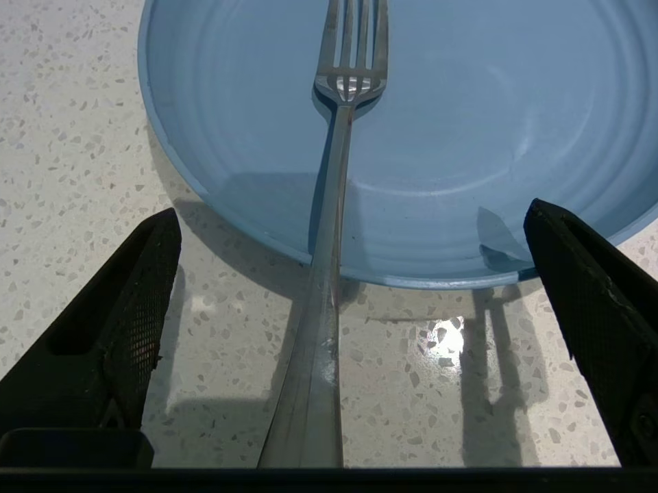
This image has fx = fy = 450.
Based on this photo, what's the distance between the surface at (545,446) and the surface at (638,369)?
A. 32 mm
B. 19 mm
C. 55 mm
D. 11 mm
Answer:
C
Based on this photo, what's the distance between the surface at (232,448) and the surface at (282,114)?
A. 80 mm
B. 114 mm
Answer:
B
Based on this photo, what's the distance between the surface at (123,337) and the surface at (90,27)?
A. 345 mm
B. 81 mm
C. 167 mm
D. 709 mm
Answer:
C
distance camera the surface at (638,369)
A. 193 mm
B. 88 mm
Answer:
B
